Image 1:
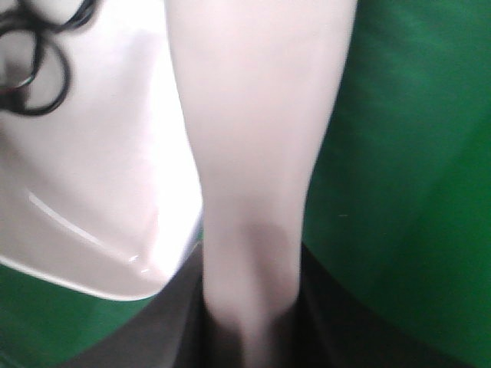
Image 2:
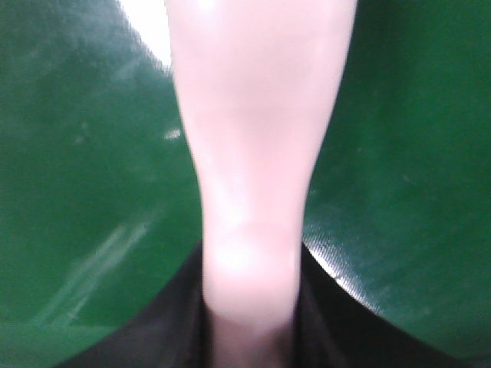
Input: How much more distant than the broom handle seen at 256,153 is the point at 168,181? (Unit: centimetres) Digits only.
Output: 8.5
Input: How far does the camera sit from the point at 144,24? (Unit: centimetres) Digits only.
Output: 14.7
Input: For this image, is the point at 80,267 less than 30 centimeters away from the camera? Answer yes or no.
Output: Yes.
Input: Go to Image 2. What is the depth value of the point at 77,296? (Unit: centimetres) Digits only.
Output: 19.5
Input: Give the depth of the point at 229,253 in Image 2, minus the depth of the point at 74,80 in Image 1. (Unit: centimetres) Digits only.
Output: -14.4
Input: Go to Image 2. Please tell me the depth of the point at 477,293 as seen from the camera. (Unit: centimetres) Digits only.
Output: 18.2
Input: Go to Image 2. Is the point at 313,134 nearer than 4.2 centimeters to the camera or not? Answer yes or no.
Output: No.
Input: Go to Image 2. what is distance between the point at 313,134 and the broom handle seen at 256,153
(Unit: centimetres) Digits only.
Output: 1.4
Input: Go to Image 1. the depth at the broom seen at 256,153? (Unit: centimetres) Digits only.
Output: 8.5
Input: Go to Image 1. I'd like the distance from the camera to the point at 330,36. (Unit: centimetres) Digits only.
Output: 8.3
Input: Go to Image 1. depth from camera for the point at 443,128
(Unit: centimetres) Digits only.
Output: 23.4
